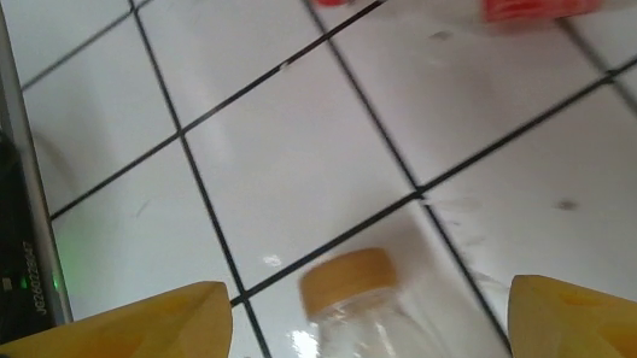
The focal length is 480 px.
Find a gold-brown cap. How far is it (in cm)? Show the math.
Location: (352, 274)
Edge pixels: (302, 296), (391, 262)
Size in the image = √((391 - 302)² + (296 - 262)²) = 95 px
Physical size ≈ 3.8 cm
Distance = focal length × physical size / size in the image = 480 × 3.8 / 95 = 19.2 cm
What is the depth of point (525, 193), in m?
0.209
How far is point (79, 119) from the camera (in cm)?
29.8
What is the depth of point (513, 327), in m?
0.090
